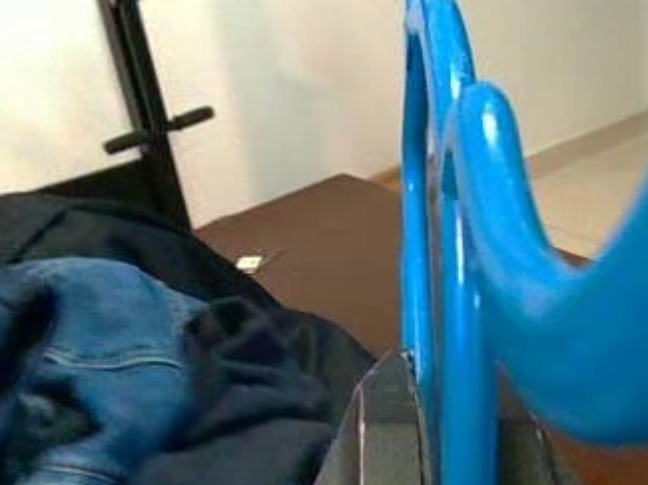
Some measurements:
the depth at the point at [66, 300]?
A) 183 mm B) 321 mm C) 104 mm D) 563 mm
B
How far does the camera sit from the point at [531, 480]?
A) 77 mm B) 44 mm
A
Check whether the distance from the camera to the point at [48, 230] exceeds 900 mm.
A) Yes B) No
B
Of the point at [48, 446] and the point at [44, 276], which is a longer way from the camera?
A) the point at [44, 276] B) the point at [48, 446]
A
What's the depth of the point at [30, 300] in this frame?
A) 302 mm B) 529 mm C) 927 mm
A
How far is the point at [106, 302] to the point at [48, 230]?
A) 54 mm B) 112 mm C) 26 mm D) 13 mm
B
